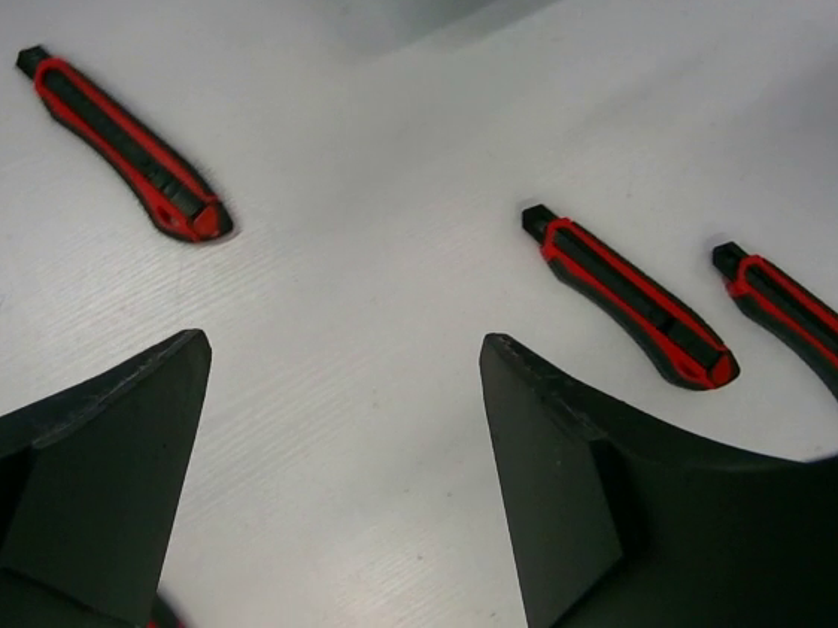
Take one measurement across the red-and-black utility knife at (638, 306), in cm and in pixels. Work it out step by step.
Actual size ≈ 15.2 cm
Edge pixels: (534, 206), (721, 386)
Size in pixels = √((721 − 534)² + (386 − 206)²) = 260 px
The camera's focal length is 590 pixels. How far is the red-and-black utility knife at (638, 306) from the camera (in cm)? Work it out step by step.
Depth = focal length × actual size ÷ size in pixels = 590 × 15.2 ÷ 260 = 34.5 cm
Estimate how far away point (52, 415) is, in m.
0.089
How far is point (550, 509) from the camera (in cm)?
9.6
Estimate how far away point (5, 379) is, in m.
0.329
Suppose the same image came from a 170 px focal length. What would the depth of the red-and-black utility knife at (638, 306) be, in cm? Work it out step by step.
Depth = focal length × actual size ÷ size in pixels = 170 × 15.2 ÷ 260 = 9.9 cm
